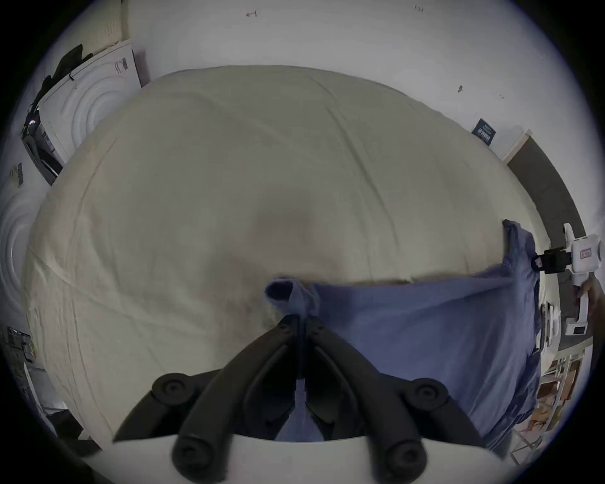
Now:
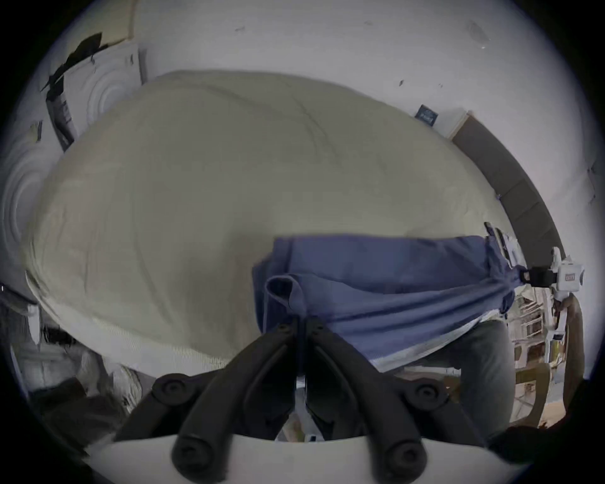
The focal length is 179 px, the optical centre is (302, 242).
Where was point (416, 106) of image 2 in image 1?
[474, 120]
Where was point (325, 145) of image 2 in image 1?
[386, 289]
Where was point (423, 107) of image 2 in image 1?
[481, 121]
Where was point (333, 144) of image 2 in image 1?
[403, 277]
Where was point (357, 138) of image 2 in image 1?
[440, 231]
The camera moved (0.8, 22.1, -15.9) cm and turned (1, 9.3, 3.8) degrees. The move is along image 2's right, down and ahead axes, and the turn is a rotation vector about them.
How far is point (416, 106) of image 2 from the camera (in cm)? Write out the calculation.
In image 1: (474, 120)
Lens distortion: too large to triangulate
Depth ~ 80.9 cm
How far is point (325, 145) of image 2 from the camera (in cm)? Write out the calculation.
In image 1: (386, 289)
Lens distortion: too large to triangulate
Depth ~ 30.5 cm
